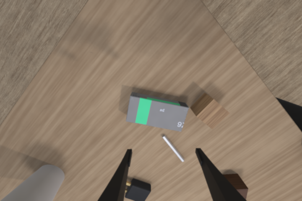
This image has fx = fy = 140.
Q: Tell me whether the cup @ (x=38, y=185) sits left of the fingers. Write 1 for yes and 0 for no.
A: 1
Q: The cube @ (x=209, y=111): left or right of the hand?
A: right
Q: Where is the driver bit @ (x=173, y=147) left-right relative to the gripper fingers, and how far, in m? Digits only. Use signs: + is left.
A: -0.031
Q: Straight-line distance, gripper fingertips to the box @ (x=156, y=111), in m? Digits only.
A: 0.107
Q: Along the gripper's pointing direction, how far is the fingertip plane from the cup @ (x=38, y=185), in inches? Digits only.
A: 2.8
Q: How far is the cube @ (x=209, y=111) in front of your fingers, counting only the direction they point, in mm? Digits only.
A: 94
